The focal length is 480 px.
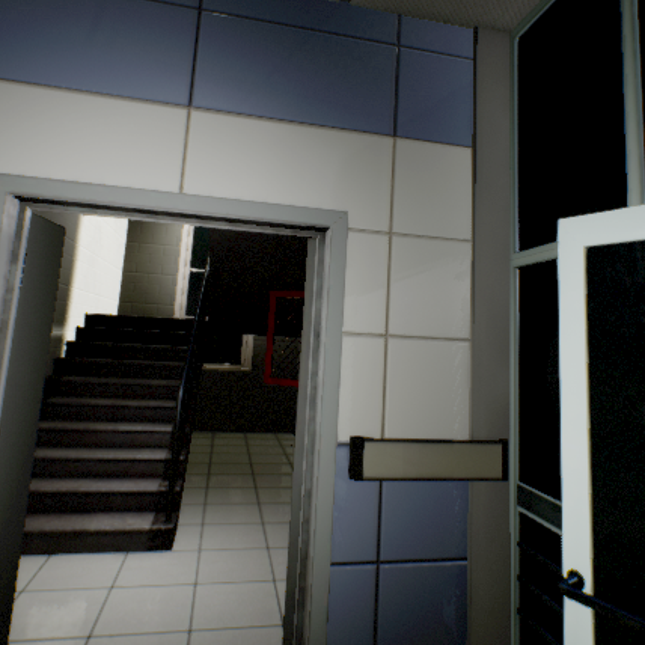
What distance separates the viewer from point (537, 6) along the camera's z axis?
7.30 ft

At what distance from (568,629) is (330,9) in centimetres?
266

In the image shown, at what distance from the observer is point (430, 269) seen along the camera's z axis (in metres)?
2.37

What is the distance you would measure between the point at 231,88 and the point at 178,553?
3.19 meters

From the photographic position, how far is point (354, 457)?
223 cm

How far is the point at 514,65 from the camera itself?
243 cm

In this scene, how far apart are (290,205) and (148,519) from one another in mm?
2820

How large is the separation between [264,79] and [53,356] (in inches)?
165

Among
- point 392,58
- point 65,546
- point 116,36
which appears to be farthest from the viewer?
point 65,546

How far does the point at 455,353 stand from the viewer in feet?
7.81

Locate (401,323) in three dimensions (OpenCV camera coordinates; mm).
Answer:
(384, -7, 2330)

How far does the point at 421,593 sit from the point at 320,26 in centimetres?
274

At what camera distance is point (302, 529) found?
232cm

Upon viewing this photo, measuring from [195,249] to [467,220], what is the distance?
21.9 feet

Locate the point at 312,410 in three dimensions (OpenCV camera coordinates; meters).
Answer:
(-0.04, 0.40, 2.33)

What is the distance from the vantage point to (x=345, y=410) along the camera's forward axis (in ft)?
7.44

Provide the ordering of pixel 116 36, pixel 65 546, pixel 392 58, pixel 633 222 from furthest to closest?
pixel 65 546, pixel 392 58, pixel 116 36, pixel 633 222

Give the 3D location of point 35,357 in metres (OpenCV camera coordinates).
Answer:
(-1.42, 0.16, 2.44)

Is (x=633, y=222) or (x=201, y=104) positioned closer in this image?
(x=633, y=222)

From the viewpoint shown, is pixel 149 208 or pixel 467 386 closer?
pixel 149 208

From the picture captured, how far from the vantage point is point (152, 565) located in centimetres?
349

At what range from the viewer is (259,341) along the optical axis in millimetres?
8355

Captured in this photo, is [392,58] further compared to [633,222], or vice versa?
[392,58]
